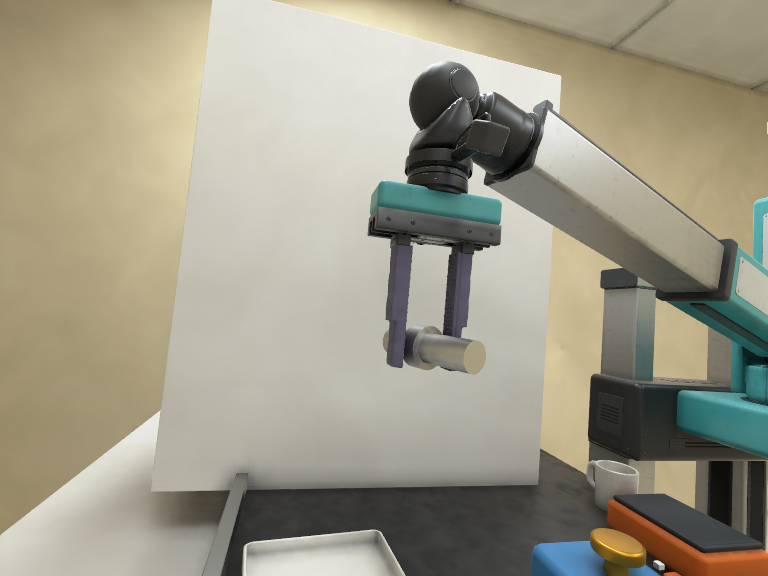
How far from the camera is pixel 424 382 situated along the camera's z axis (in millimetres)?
739

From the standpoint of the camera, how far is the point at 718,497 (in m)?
0.993

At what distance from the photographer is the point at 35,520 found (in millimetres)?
653

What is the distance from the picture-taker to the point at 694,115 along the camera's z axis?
9.283 feet

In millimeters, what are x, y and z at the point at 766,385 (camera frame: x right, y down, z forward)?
(749, 191, 750)

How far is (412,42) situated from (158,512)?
102.7 cm

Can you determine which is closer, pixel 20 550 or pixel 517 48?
pixel 20 550

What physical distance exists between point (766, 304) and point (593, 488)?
44.2 cm

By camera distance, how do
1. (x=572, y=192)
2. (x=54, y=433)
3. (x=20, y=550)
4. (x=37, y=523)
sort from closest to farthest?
1. (x=572, y=192)
2. (x=20, y=550)
3. (x=37, y=523)
4. (x=54, y=433)

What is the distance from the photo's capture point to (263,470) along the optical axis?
66.5 cm

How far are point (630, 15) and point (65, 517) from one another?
3.445m

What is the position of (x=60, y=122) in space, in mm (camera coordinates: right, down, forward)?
(-1592, -815, 1885)

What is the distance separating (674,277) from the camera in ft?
1.845

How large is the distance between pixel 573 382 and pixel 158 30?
314.6cm

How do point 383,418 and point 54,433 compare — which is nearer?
point 383,418

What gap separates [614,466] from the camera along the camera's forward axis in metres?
0.741

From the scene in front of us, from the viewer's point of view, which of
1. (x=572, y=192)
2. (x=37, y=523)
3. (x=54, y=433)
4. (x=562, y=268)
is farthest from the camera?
(x=562, y=268)

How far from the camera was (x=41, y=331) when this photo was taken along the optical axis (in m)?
1.825

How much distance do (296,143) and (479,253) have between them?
413mm

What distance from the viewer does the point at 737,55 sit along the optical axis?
265.5 cm

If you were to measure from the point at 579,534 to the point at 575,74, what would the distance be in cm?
289.0

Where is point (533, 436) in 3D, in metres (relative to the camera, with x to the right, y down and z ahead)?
(0.308, 0.306, 0.788)
